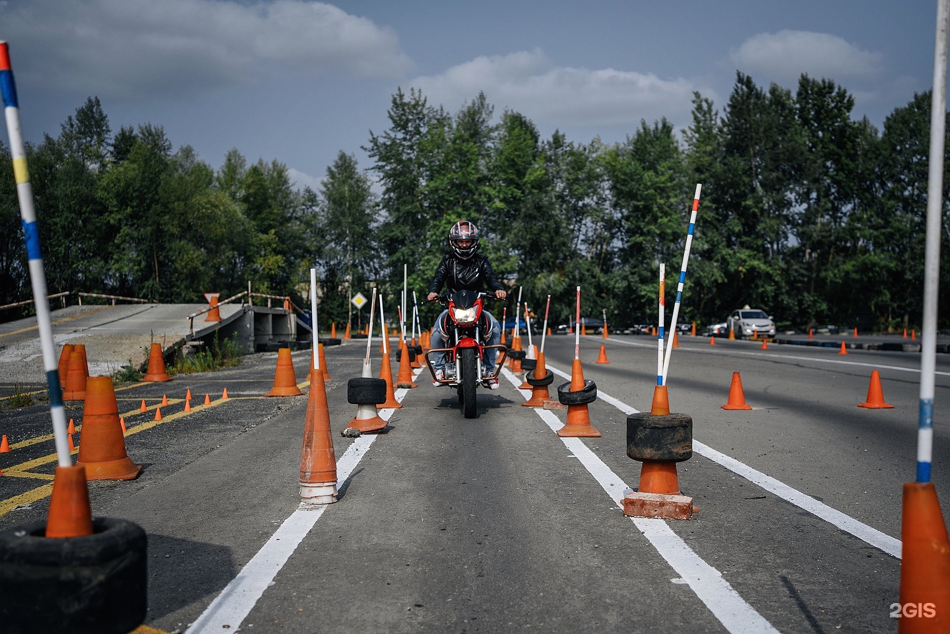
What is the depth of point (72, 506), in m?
3.09
